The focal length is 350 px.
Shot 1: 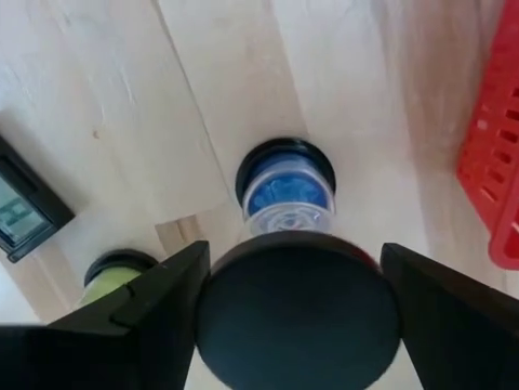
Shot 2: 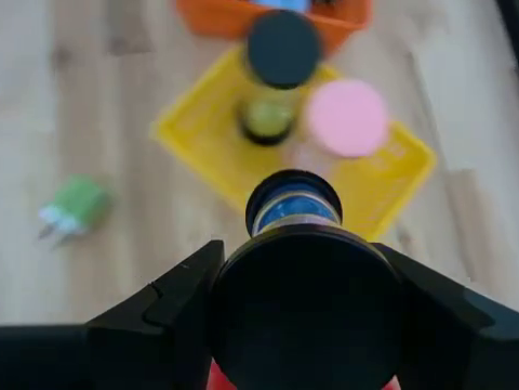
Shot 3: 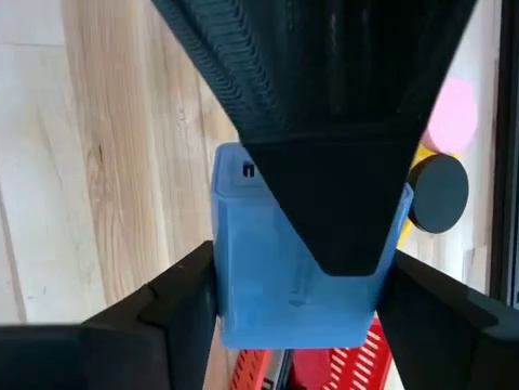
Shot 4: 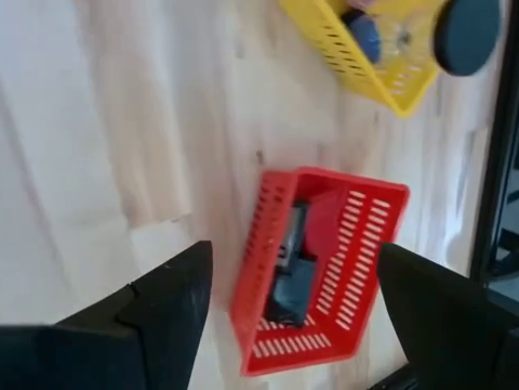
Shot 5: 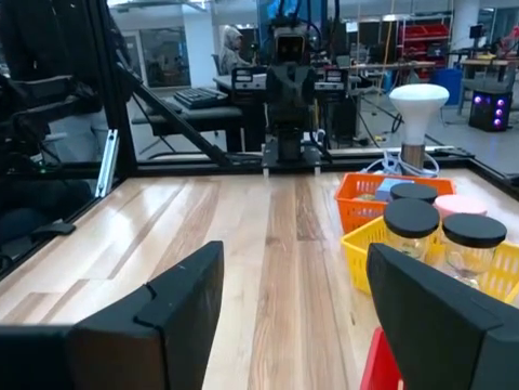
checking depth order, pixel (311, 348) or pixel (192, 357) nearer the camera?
Pixel (192, 357).
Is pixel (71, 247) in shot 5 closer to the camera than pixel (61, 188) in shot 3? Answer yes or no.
No.
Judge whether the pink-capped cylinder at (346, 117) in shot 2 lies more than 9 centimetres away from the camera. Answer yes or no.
Yes.
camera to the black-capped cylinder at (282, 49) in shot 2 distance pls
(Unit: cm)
Roughly 19.0 centimetres.
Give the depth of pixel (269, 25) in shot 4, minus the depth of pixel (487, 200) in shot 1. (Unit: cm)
11.6 centimetres.
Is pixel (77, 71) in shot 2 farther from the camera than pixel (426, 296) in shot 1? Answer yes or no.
Yes.
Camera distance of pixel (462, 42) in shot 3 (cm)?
Roughly 33.8 centimetres.
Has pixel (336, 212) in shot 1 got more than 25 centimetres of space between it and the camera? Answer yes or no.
No.
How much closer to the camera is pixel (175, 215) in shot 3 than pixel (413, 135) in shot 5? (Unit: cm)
37.2 centimetres.
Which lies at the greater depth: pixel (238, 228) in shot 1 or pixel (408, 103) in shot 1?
Pixel (238, 228) in shot 1.
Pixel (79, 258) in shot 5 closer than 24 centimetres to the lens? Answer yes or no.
No.
